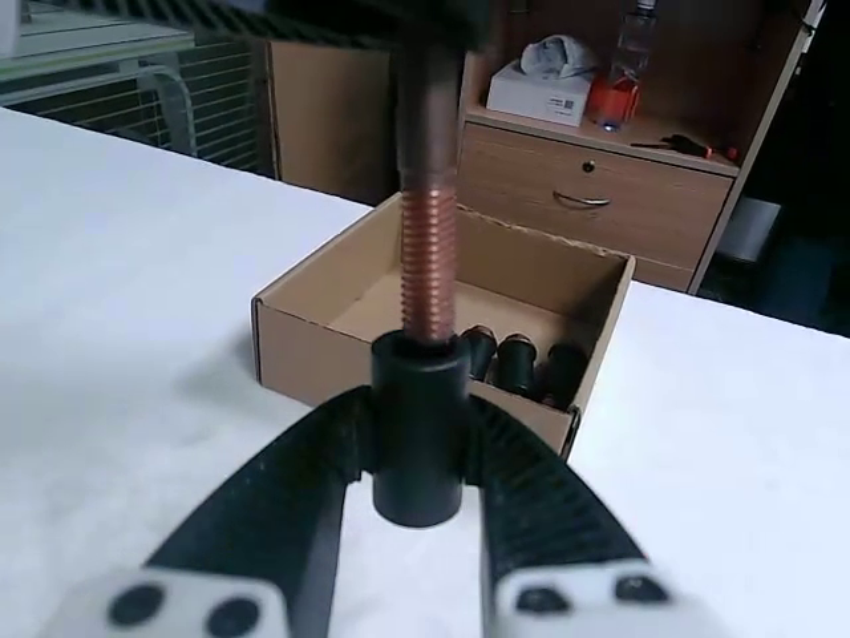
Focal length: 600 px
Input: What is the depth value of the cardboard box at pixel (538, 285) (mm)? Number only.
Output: 375
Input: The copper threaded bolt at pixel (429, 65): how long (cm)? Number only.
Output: 5.4
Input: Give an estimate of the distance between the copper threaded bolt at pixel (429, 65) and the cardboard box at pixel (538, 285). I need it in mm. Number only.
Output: 282
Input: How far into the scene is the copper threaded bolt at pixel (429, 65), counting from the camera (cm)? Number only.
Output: 10.1
